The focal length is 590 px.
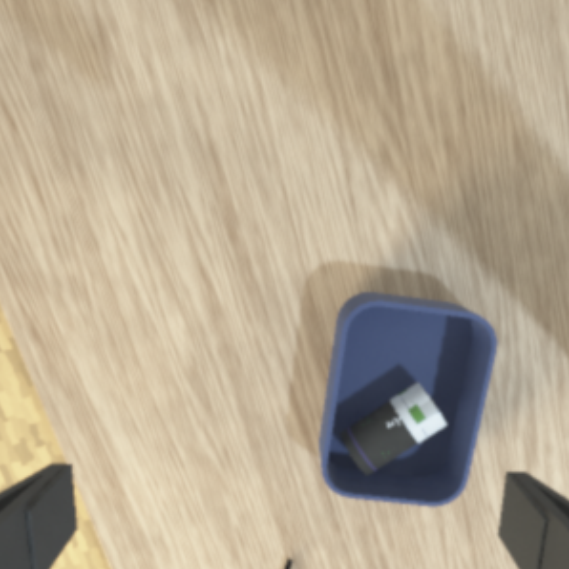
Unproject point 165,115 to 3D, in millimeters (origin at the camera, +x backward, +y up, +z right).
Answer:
(-369, 96, -69)

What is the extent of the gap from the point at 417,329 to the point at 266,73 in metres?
0.178

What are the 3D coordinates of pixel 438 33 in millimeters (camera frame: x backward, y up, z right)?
(-362, 142, 90)

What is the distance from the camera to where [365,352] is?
1.245ft

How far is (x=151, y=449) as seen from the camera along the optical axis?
0.392m

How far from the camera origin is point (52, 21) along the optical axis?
36.5cm

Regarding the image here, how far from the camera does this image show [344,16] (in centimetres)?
36.2

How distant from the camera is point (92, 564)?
43.04 inches

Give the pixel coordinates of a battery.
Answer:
[392,428]

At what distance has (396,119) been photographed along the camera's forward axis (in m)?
0.367

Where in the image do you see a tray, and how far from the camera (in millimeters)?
[392, 369], 380 millimeters

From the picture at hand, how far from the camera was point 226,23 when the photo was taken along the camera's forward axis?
36.3cm

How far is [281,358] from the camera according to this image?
38.4 centimetres
